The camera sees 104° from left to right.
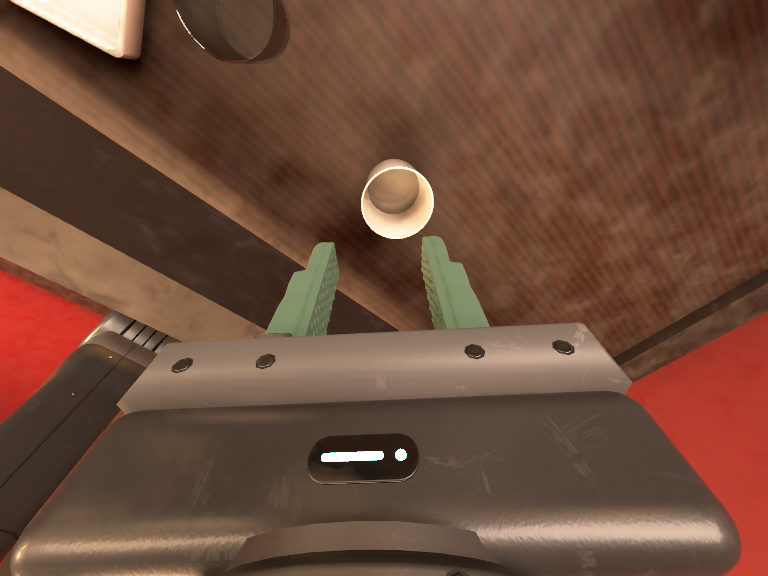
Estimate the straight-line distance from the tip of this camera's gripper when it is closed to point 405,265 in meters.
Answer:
0.295

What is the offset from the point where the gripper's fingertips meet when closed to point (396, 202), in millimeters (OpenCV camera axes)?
(19, -95, 230)

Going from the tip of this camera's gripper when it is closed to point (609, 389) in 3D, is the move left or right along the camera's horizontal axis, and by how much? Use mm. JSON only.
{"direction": "right", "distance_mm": 50}

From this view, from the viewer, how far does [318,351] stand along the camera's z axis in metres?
0.074

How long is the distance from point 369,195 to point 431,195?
0.096m

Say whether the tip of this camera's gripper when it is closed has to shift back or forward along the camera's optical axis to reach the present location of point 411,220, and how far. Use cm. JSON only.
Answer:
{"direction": "forward", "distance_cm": 20.8}

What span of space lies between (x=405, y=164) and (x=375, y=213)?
73 mm

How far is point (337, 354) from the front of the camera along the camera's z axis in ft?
0.240

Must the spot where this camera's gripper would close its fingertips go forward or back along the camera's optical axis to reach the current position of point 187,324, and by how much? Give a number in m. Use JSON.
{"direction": "forward", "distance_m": 0.099}

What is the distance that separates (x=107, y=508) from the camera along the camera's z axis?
0.048m

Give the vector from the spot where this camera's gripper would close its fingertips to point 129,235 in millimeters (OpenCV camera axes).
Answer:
(-200, -24, 74)

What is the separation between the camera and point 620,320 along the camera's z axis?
532 mm

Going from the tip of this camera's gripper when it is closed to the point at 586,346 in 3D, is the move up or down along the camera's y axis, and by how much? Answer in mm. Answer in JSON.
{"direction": "down", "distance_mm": 31}

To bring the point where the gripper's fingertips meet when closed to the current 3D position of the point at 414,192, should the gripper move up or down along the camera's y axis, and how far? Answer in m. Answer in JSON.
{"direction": "up", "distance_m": 0.106}

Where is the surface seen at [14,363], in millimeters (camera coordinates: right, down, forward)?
(-1609, 329, 1300)

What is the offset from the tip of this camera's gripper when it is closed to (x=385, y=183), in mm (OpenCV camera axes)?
(4, -115, 216)

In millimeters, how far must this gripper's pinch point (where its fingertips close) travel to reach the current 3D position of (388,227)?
212

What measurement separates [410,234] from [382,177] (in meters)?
0.088

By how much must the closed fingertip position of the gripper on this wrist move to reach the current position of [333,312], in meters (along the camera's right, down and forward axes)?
(-0.058, 0.047, 0.197)

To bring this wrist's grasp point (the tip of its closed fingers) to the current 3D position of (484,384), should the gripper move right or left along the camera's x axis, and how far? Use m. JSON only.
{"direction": "right", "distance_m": 0.024}
